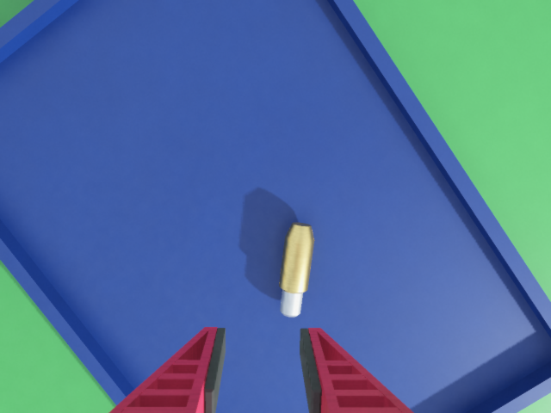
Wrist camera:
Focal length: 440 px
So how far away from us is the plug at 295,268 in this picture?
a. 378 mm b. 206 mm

b

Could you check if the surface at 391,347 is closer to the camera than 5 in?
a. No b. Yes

a

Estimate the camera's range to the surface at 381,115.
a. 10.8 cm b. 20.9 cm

b

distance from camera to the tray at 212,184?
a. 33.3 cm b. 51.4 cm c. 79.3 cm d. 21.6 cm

d

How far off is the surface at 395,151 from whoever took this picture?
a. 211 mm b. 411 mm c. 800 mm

a

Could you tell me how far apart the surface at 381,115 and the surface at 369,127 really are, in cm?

0.8 cm

